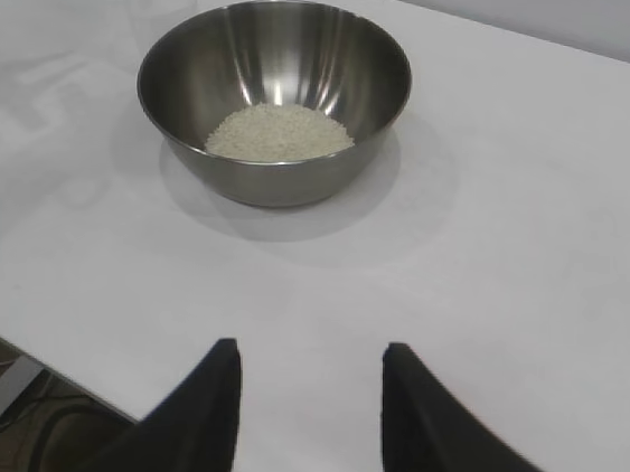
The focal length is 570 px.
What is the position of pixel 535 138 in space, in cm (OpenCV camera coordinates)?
(16.9, -7.5, 44.1)

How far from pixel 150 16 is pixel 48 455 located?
1.896 feet

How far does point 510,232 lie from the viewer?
38.0 cm

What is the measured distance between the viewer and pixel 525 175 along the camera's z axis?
1.360ft

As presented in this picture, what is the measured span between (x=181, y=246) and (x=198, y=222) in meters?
0.022

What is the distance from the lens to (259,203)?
1.193 ft

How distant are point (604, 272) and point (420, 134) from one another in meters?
0.162

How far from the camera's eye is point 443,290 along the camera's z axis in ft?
1.144

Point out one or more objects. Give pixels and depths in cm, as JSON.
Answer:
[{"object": "rice container", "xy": [274, 88], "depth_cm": 43.9}]

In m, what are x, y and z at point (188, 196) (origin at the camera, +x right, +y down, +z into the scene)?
(-0.086, -0.027, 0.391)

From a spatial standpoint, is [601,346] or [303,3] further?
[303,3]

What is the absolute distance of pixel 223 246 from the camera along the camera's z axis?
365 mm

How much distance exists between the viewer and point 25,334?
12.70 inches

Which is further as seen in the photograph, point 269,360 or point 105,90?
point 105,90

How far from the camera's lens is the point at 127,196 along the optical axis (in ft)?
1.279

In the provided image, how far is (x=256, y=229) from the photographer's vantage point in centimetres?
37.5

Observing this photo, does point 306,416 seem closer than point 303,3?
Yes

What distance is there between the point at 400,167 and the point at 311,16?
12.7 centimetres
